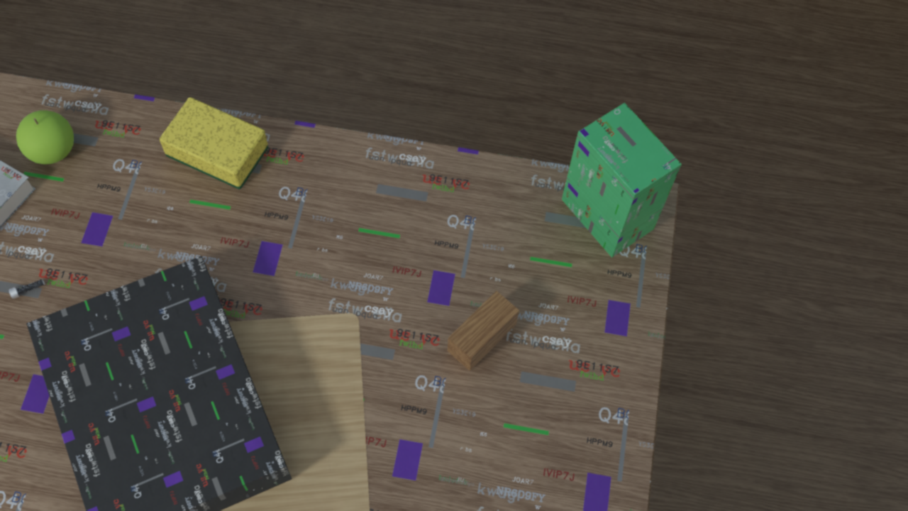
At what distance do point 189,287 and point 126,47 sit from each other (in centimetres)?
132.5

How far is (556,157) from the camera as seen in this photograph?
7.400 ft

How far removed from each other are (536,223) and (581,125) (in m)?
1.036

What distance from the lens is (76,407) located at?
3.693 feet

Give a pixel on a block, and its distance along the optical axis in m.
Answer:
(482, 330), 1.191 m

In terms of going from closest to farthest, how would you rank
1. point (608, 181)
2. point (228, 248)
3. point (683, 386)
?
1. point (608, 181)
2. point (228, 248)
3. point (683, 386)

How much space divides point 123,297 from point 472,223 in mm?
407

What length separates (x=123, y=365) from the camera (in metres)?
1.147

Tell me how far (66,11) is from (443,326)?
155.3 cm

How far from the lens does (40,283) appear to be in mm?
1235

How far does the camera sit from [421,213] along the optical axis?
4.258ft

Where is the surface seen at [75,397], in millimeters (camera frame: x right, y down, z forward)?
(-395, 148, 1130)

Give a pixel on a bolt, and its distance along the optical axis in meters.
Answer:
(25,288), 1.232 meters

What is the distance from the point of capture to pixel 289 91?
90.87 inches

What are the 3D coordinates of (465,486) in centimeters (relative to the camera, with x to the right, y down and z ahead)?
(1.3, 24.7, 115.6)

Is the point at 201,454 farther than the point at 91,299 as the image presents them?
No

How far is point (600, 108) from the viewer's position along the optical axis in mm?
2312

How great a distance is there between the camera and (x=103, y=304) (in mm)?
1176
